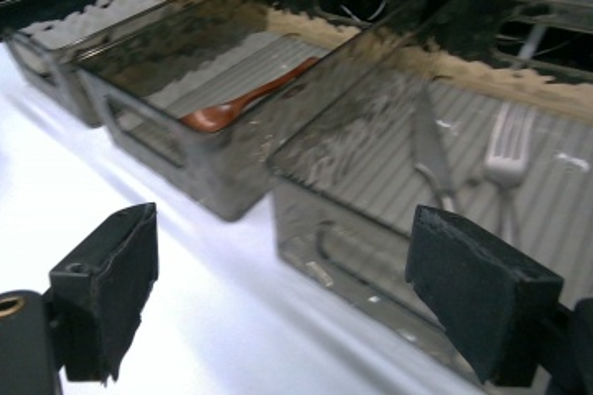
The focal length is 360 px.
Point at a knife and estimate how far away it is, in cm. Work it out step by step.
Location: (430, 152)
Opposite edges: (414, 156), (443, 148)
Size in the image = √((443 − 414)² + (156 − 148)²) = 30 px
Actual size ≈ 2.4 cm
Distance = focal length × actual size / size in the image = 360 × 2.4 / 30 = 28.8 cm
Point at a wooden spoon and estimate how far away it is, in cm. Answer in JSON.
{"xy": [211, 119], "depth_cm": 29.2}
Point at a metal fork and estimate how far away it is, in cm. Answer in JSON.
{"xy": [508, 148], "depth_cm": 26.3}
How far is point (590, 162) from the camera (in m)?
0.25
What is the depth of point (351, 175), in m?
0.26
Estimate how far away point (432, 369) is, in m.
0.17
